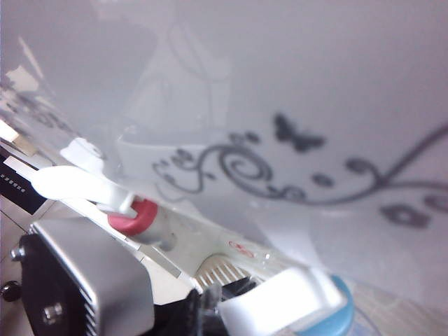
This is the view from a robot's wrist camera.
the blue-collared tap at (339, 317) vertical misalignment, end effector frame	1.4 centimeters down
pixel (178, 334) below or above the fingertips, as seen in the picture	below
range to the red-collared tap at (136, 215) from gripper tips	7.9 centimeters
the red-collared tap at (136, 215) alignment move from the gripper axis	3.9 centimeters to the left; 2.5 centimeters down
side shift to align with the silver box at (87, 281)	3.5 centimeters to the left
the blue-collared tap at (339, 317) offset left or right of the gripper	4.5 centimeters to the right
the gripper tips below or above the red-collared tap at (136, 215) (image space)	below
